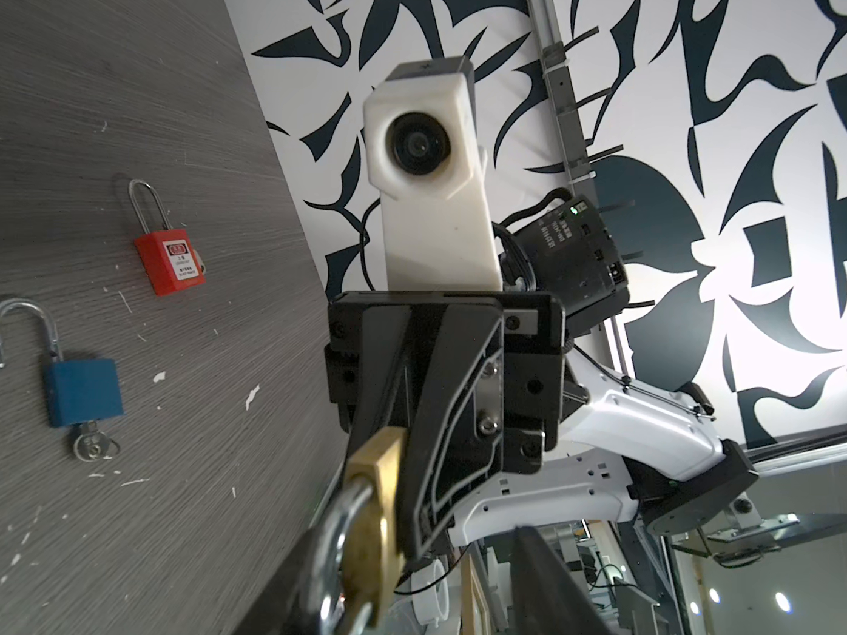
Give the lateral move that would center the gripper on the blue padlock near column 84, row 398. Close to 19.4 cm left.
Need to know: does aligning with the red lockout padlock near column 173, row 264 require a leftward move of the jaws? yes
I need the approach-axis distance from the fingertips to the red lockout padlock near column 173, row 264. Still 25.3 cm.
Compute the distance along the gripper's forward axis from the finger tips to the blue padlock near column 84, row 398. About 13.6 cm, forward only.
